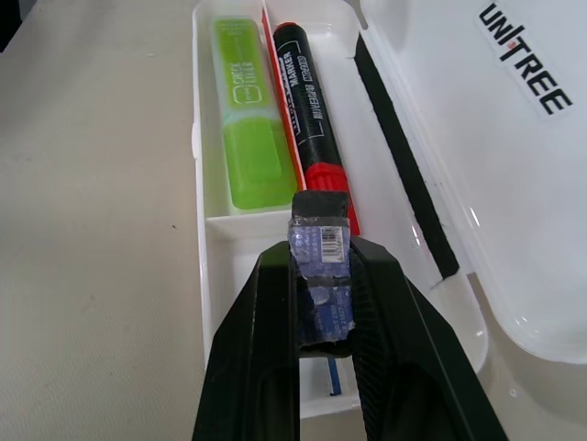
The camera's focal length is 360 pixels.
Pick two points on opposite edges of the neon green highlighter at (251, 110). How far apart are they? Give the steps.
Physical size ≈ 2.4 cm
Edges: (222, 115), (276, 107)
Size in the image = sqrt((276 - 222)^2 + (115 - 107)^2) = 55 px
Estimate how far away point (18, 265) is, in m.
0.137
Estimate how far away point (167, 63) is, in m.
0.197
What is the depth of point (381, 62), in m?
0.175
